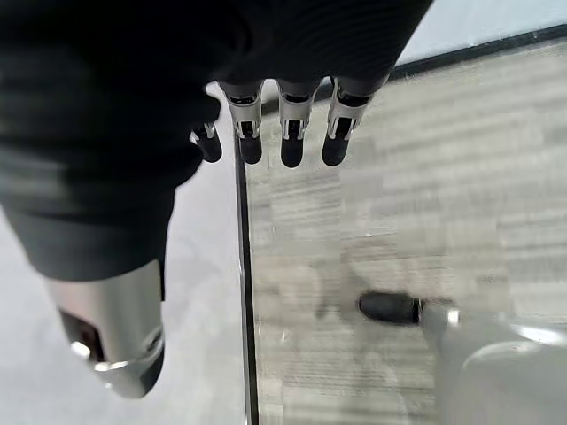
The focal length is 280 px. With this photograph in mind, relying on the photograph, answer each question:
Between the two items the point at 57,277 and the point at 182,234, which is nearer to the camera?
the point at 57,277

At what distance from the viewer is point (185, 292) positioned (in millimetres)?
468

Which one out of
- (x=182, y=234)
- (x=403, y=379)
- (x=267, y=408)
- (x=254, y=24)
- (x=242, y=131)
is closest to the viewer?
(x=254, y=24)

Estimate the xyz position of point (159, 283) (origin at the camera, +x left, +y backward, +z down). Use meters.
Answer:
(0.035, -0.089, 0.018)

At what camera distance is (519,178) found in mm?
540

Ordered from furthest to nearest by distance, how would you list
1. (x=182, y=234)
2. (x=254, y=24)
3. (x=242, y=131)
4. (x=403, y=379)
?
(x=403, y=379) > (x=182, y=234) > (x=242, y=131) > (x=254, y=24)

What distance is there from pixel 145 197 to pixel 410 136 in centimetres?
67.4

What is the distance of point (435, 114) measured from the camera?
1.995 feet

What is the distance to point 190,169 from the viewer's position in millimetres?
79

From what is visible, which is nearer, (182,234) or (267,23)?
(267,23)

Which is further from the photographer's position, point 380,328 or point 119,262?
point 380,328

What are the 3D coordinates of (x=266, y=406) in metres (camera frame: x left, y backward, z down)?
(0.008, -0.640, 0.412)

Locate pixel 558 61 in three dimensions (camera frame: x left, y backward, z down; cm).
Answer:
(-57.8, -54.2, -33.0)

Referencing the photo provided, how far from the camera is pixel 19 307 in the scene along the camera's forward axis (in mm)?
254

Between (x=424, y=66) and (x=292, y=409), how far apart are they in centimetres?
81.8

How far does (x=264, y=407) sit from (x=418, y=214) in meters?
0.55

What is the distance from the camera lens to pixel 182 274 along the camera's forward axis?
46.8 cm

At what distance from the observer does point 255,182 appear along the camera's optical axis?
741 millimetres

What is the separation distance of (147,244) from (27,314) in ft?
0.90

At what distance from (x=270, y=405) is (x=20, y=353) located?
0.53 metres

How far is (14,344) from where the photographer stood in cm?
24.7

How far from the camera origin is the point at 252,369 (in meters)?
0.66

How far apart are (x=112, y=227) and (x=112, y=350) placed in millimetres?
38
